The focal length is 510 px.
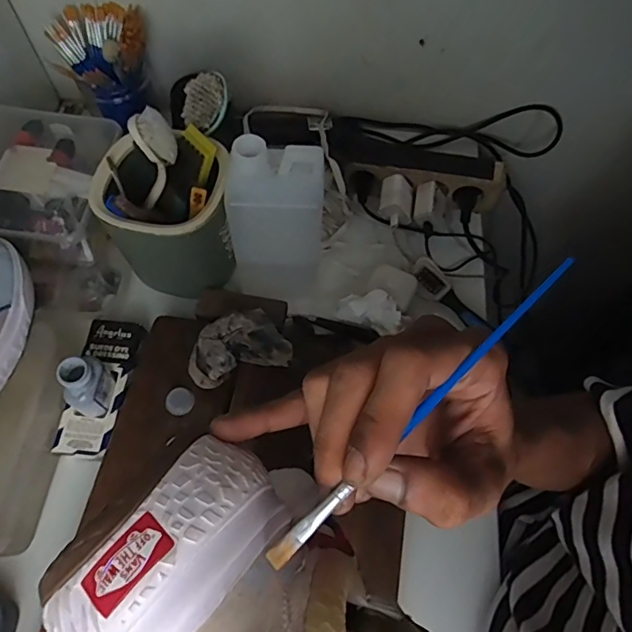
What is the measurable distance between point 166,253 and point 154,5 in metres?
0.328

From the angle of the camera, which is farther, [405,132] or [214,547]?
[405,132]

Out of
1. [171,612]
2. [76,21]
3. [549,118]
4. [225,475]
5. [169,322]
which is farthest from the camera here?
[549,118]

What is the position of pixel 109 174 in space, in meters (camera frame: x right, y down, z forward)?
(-0.197, -0.136, 0.484)

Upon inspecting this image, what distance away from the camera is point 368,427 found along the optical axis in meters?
0.180

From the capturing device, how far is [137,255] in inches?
21.23

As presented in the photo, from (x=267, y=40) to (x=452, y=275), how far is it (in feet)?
1.234

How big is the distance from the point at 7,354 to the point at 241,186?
0.798 ft

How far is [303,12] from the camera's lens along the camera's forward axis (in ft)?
1.983

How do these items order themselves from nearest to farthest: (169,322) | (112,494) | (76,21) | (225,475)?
(225,475), (112,494), (169,322), (76,21)

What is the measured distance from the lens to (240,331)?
0.495 m

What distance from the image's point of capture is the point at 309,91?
70.9 centimetres

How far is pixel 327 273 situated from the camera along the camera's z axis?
60.5cm

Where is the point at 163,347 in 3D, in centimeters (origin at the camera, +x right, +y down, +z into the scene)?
(-15.9, 3.3, 52.7)

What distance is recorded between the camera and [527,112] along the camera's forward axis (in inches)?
26.69

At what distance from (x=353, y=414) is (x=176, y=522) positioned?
0.072 meters

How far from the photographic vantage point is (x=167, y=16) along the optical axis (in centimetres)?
62.5

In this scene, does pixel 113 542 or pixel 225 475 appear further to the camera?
pixel 225 475

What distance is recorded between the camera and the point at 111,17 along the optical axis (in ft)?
1.998

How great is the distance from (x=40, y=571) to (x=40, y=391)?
0.171 metres

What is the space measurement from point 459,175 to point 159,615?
1.853 feet

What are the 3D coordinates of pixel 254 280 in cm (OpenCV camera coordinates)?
(-6.8, -3.9, 55.6)

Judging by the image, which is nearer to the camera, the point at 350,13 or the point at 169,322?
the point at 169,322
